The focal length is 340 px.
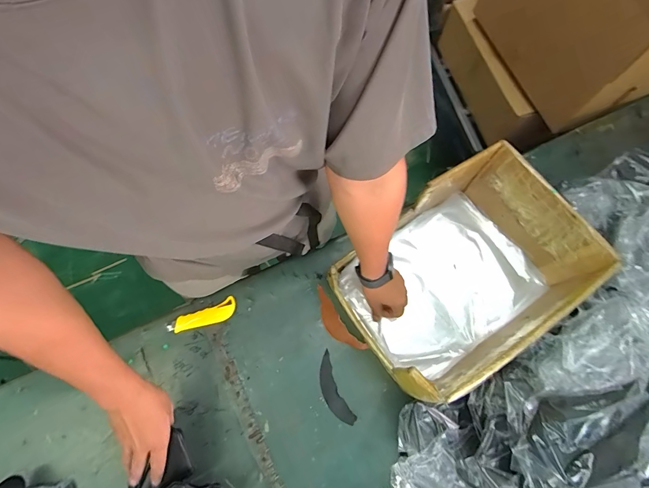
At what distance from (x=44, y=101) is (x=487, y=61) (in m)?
1.315

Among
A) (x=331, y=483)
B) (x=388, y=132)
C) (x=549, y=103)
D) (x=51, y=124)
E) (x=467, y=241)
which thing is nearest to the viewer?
(x=51, y=124)

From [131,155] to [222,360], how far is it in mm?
568

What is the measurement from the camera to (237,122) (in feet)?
0.792

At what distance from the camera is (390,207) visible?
1.439 ft

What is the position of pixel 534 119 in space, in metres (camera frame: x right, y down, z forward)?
(0.643, -0.381, 1.054)

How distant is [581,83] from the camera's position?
913 mm

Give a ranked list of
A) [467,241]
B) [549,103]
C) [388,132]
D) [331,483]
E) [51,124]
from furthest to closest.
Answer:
[549,103] > [467,241] > [331,483] > [388,132] > [51,124]

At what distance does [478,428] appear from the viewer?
61.4 cm

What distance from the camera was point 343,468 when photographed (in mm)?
649

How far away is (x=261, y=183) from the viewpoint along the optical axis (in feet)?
1.124

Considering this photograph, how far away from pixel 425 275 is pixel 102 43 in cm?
69.2

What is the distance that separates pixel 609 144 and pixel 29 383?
1.435m

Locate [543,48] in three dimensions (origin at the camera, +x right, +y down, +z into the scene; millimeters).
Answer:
(629, -560, 988)

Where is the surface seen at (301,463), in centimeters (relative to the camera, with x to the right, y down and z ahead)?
(-4.3, 41.4, 65.0)

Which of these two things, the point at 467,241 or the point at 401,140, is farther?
the point at 467,241

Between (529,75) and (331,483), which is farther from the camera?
(529,75)

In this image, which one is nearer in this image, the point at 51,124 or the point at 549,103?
the point at 51,124

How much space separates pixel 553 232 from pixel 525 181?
0.107 metres

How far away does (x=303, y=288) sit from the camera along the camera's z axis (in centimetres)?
76.0

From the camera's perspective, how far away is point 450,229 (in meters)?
0.787

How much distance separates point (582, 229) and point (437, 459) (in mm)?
470

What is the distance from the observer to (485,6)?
3.708 feet
